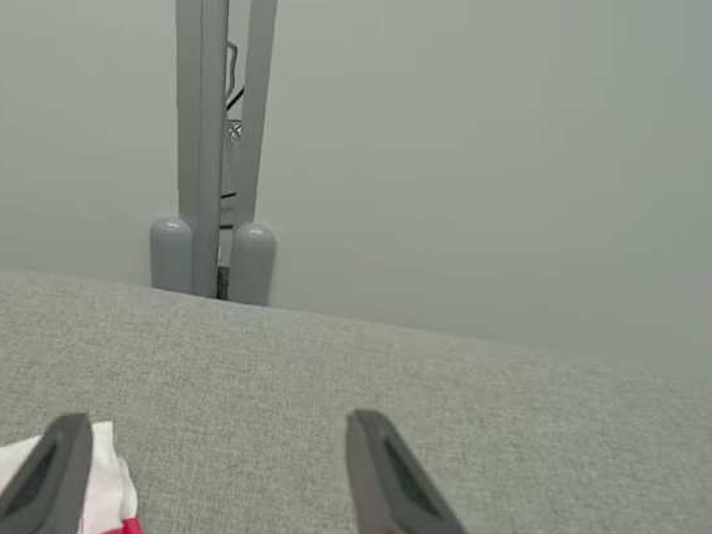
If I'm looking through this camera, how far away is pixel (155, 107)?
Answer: 50.0 cm
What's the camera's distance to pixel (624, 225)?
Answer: 54.9 cm
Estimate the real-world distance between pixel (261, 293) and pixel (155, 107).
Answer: 18.9 cm
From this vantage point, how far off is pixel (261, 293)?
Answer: 59.3 cm
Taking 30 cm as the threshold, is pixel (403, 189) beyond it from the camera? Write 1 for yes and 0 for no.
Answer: 1
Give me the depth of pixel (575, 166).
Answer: 52.6 cm
